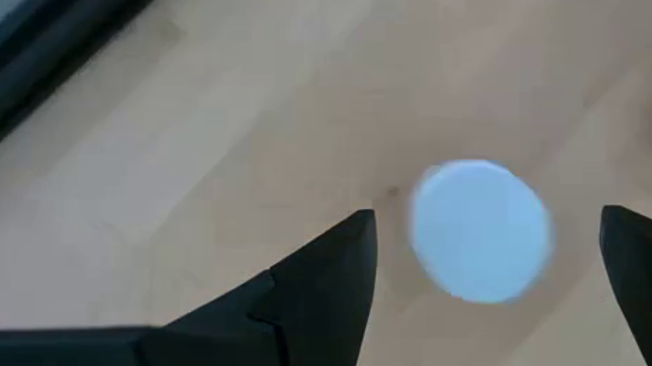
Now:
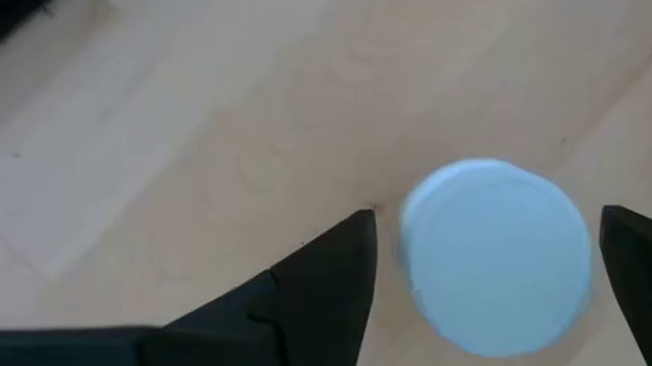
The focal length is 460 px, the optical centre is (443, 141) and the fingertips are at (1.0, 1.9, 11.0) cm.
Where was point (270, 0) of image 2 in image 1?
[308, 21]
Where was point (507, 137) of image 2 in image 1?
[500, 137]
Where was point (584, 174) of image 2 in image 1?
[564, 168]
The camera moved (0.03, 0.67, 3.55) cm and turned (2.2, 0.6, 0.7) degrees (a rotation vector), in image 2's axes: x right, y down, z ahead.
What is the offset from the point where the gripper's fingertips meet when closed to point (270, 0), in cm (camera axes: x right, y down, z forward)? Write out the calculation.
In image 1: (308, 21)
Lens distortion: small
Corrected for the turn = (308, 21) rotated by (-2.2, -0.6, -0.7) degrees = (303, 41)
Shift in y = 41 - 0 = 41 px
Pixels from centre = 41 - 141 = -100 px
Depth = (focal length · move down - pixels from centre · move ahead) / shift = (460 · 0.67 - (-100) · 3.55) / 41 = (308.2 - (-355)) / 41 = 663.2 / 41 = 16.2 cm
Right of the camera = (x - centre x) · depth / focal length = (270 - 443) · 16.2 / 460 = -6.1 cm
Down from the camera = (y - centre y) · depth / focal length = (0 - 141) · 16.2 / 460 = -5.0 cm
From the fingertips = (right, down, depth) - fingertips = (-6.1, -5.0, 16.2) - (1.0, 1.9, 11.0) = (-7.1, -6.9, 5.2) cm
Between the fingers? no
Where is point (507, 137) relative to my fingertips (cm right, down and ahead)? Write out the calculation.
In image 1: (500, 137)
Lens distortion: small
Corrected for the turn = (500, 137) rotated by (-2.2, -0.6, -0.7) degrees = (495, 154)
Shift in y = 154 - 137 = 17 px
Pixels from centre = 154 - 141 = 13 px
Depth = (focal length · move down - pixels from centre · move ahead) / shift = (460 · 0.67 - 13 · 3.55) / 17 = (308.2 - 46.15) / 17 = 262.05 / 17 = 15.4 cm
Right of the camera = (x - centre x) · depth / focal length = (507 - 443) · 15.4 / 460 = 2.1 cm
Down from the camera = (y - centre y) · depth / focal length = (137 - 141) · 15.4 / 460 = -0.1 cm
From the fingertips = (right, down, depth) - fingertips = (2.1, -0.1, 15.4) - (1.0, 1.9, 11.0) = (1.1, -2.0, 4.4) cm
Between the fingers? no
